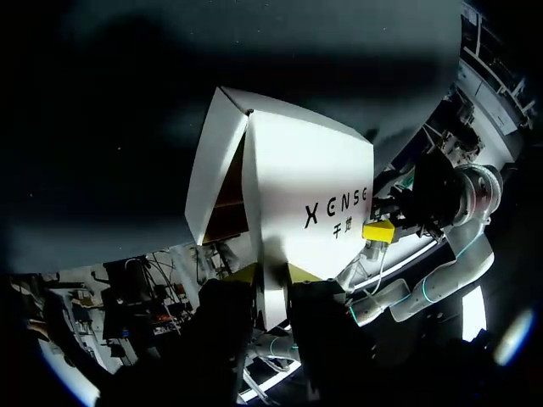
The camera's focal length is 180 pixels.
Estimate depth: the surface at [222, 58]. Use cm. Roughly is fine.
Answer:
Approx. 8 centimetres.
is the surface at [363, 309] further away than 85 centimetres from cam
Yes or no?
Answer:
No.
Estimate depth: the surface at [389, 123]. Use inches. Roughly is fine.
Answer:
Approx. 11 inches.
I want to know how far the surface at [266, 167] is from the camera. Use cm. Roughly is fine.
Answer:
Approx. 9 centimetres.
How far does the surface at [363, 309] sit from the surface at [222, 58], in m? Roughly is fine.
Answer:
Approx. 0.72 metres.
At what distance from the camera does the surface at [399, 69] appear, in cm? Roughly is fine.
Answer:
Approx. 15 centimetres.
